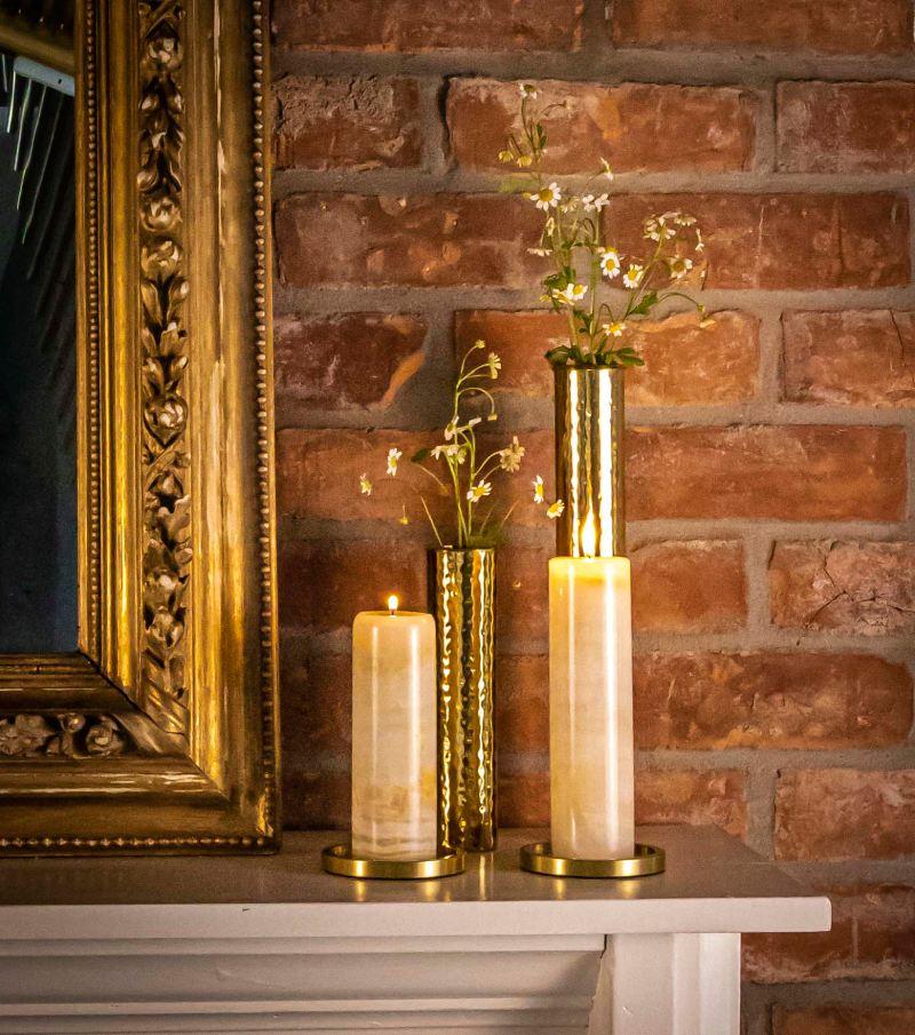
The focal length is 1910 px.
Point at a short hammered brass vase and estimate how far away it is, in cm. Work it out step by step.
Position in the image: (467, 698)
Edges: (464, 551), (467, 851)
Size in pixels = sqrt((467 - 464)^2 + (851 - 551)^2) = 300 px
Real size: about 19.1 cm
Depth = focal length * real size / size in pixels = 1910 * 19.1 / 300 = 121.6 cm
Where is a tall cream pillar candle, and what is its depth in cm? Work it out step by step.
Position in the image: (590, 708)
Edges: (583, 536), (593, 857)
Size in pixels = sqrt((593 - 583)^2 + (857 - 536)^2) = 321 px
Real size: about 19.6 cm
Depth = focal length * real size / size in pixels = 1910 * 19.6 / 321 = 116.6 cm
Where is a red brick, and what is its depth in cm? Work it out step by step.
Position in the image: (607, 125)
Edges: (447, 120), (754, 132)
Size in pixels = sqrt((754 - 447)^2 + (132 - 120)^2) = 307 px
Real size: about 21.2 cm
Depth = focal length * real size / size in pixels = 1910 * 21.2 / 307 = 131.9 cm
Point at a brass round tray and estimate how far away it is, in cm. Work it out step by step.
Position in the image: (593, 866)
Edges: (522, 861), (665, 864)
Size in pixels = sqrt((665 - 522)^2 + (864 - 861)^2) = 143 px
Real size: about 8.7 cm
Depth = focal length * real size / size in pixels = 1910 * 8.7 / 143 = 116.2 cm
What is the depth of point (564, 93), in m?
1.32
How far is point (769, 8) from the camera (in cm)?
133.3
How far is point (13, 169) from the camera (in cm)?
125.9
